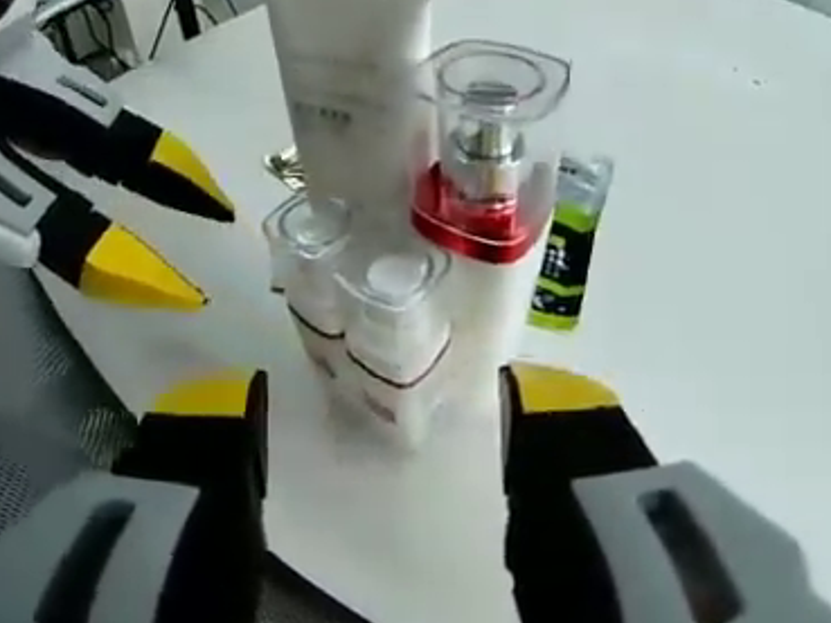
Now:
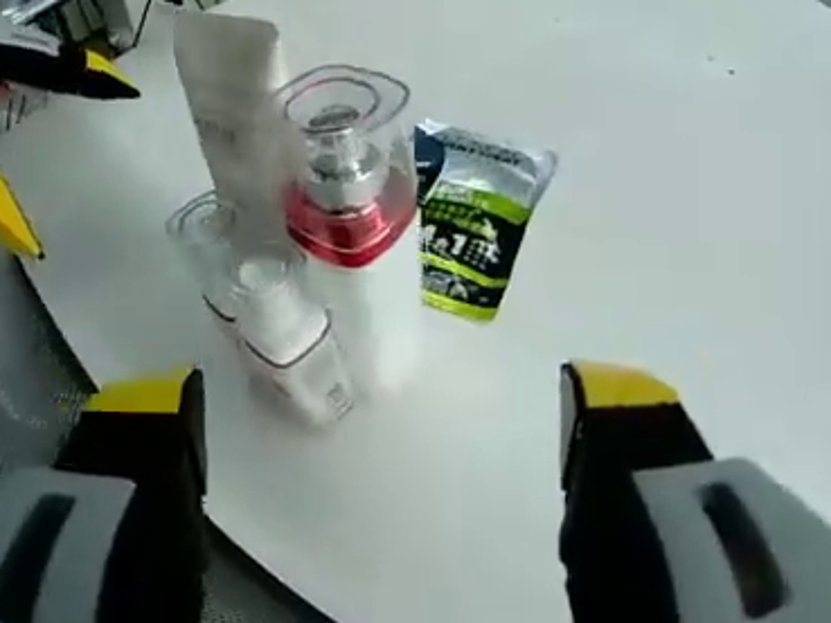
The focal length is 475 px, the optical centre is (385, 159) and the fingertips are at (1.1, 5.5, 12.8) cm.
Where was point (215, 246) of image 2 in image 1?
[328, 247]
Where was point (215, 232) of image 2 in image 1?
[330, 231]
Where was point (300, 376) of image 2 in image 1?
[419, 396]
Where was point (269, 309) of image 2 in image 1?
[403, 318]
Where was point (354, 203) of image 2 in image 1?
[504, 191]
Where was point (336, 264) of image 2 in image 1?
[482, 260]
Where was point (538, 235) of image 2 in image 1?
[605, 243]
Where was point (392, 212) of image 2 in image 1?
[537, 204]
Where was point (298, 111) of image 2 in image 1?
[452, 82]
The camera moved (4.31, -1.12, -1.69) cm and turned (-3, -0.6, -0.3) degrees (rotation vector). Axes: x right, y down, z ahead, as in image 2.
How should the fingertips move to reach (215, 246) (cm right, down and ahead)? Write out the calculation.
Same point in image 1: (328, 247)
Lens distortion: too large to triangulate
Estimated depth ≈ 15.3 cm
Right of the camera ≈ -5.8 cm
Down from the camera ≈ 3.0 cm
Offset = (right, down, depth) − fingertips = (-5.8, 3.0, 15.3) − (1.1, 5.5, 12.8) = (-6.9, -2.5, 2.5) cm
Between the fingers? no
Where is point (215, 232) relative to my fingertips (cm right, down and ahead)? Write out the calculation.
Same point in image 1: (330, 231)
Lens distortion: too large to triangulate
Estimated depth ≈ 15.6 cm
Right of the camera ≈ -5.9 cm
Down from the camera ≈ 2.5 cm
Offset = (right, down, depth) − fingertips = (-5.9, 2.5, 15.6) − (1.1, 5.5, 12.8) = (-7.0, -3.0, 2.8) cm
Between the fingers? no
